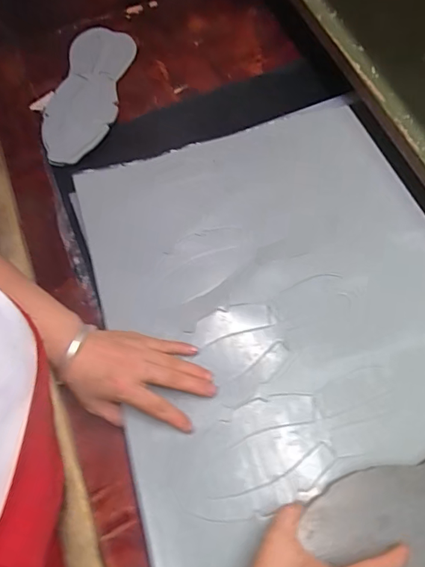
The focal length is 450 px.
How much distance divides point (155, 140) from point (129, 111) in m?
0.087

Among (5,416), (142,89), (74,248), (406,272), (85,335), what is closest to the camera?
(5,416)

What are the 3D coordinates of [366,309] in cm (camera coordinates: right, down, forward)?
(17.4, 2.9, 51.2)

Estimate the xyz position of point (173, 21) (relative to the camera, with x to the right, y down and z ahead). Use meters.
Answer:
(-0.065, -0.433, 0.753)

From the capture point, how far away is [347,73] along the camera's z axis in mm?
608

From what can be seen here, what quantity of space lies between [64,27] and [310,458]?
2.419 ft

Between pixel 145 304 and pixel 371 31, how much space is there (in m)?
0.434

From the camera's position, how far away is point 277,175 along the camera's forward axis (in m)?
0.582

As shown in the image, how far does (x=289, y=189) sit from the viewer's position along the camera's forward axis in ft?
1.886

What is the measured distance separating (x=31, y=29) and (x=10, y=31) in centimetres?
3.5

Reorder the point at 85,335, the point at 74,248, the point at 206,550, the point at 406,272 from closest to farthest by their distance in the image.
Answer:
the point at 206,550 < the point at 85,335 < the point at 406,272 < the point at 74,248

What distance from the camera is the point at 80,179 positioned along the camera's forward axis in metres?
0.594

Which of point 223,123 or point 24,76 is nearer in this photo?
point 223,123

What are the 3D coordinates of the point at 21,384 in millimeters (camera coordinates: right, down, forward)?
(-129, 68, 304)

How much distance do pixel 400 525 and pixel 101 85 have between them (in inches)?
26.51

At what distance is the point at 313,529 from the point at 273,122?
492mm

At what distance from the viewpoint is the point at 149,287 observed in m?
0.529

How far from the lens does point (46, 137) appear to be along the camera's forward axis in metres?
0.650

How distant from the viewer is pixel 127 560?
442 mm

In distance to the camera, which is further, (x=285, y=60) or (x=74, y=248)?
(x=285, y=60)

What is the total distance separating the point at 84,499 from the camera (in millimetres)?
448

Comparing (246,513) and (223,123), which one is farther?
(223,123)

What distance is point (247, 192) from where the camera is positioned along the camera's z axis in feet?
1.882
